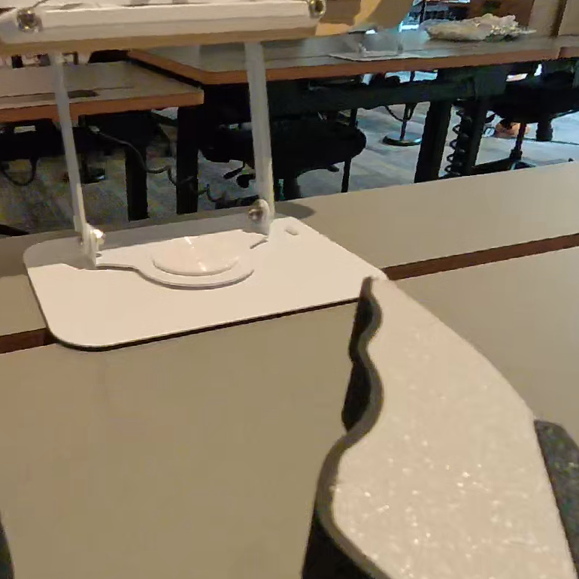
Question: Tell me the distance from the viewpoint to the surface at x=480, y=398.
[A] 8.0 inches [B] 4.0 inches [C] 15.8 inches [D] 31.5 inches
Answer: B

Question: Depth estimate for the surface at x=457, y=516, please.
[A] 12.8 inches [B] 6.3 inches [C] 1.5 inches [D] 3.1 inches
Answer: D

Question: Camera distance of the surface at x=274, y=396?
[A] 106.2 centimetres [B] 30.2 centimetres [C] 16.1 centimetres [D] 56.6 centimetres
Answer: B

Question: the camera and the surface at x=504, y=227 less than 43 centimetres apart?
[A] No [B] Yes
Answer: A

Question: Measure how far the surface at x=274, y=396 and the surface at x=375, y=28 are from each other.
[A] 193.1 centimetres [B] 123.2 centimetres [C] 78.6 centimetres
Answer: A

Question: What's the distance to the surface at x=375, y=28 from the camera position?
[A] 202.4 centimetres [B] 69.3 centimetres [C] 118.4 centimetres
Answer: A

